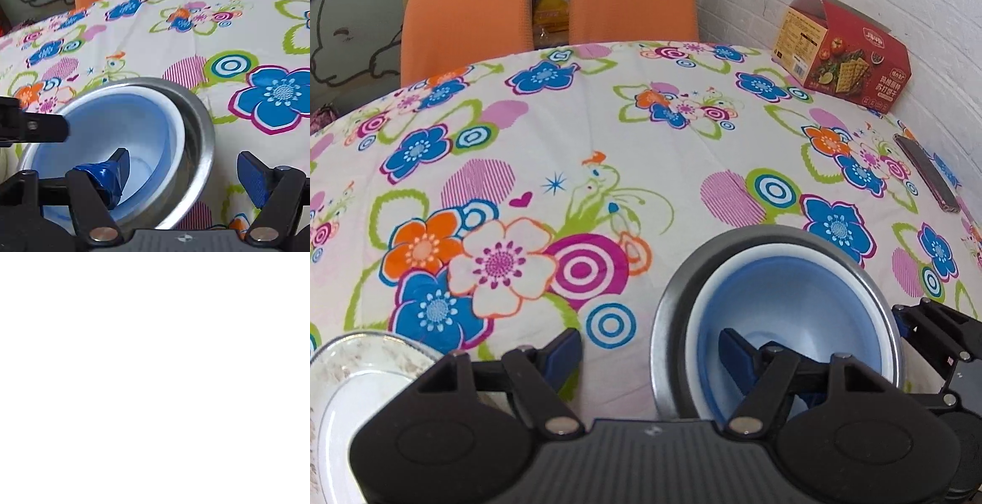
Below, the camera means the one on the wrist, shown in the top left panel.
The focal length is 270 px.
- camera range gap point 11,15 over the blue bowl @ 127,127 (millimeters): 1445
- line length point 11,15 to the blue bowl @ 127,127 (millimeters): 1915
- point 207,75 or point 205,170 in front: point 205,170
